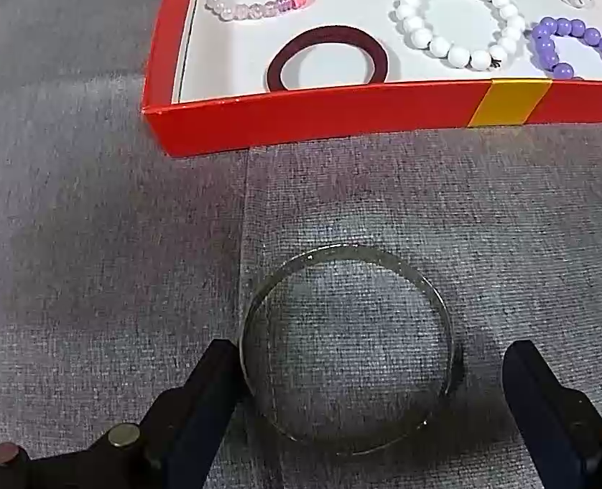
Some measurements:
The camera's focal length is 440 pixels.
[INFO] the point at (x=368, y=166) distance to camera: 15.5 centimetres
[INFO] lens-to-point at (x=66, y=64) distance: 19.2 centimetres
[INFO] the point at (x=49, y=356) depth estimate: 13.0 centimetres
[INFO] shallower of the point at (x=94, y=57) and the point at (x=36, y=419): The point at (x=36, y=419)
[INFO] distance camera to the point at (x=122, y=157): 16.4 centimetres
